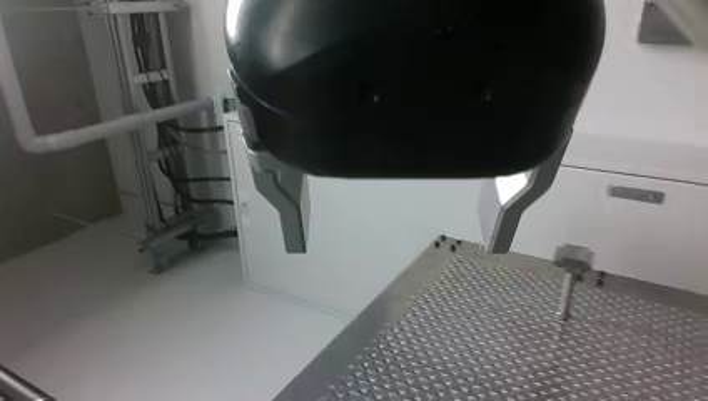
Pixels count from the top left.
pixel [164, 269] vs pixel [601, 233] farther: pixel [164, 269]
estimated depth of pixel [273, 373]: 1.6 m
depth of pixel [171, 171]: 2.3 m
nearer to lens (pixel [79, 116] / pixel [570, 360]): pixel [570, 360]
pixel [52, 244] depth: 2.5 m
